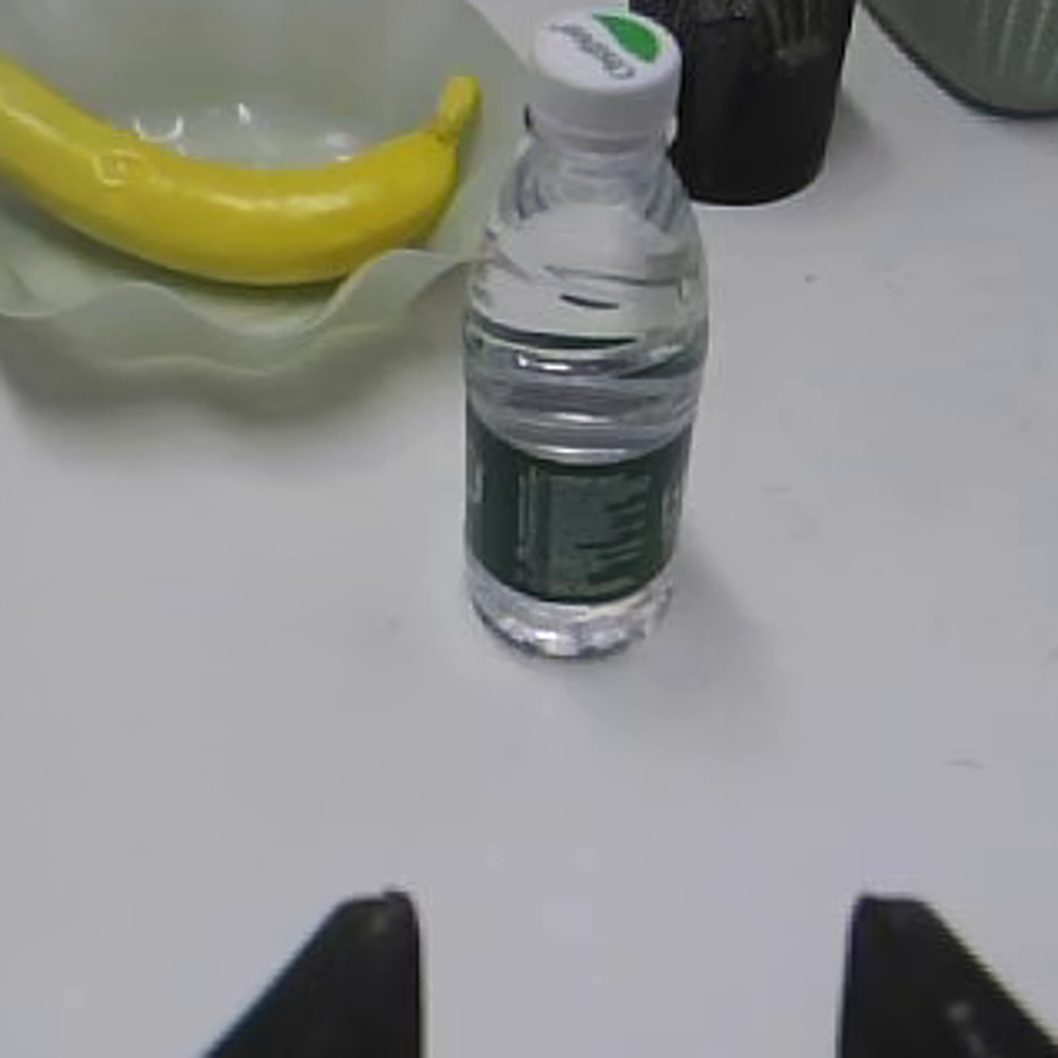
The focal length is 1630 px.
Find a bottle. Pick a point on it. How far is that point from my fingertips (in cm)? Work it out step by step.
Where the fingertips would meet: at (630, 1054), depth ≈ 12.0 cm
Bottle: at (587, 304), depth ≈ 36.3 cm
Ahead = object depth - fingertip depth = 36.3 - 12.0 = 24.3 cm
Right of the fingertips ≈ -0.4 cm
Down from the fingertips ≈ -9.5 cm
Total distance = √(ahead² + right² + down²) = √(24.3² + (-0.4)² + (-9.5)²) = 26.1 cm
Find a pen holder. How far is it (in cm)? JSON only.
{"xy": [760, 1], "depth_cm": 53.7}
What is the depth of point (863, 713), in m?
0.44
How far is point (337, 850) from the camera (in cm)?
40.2
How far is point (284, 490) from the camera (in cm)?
48.3
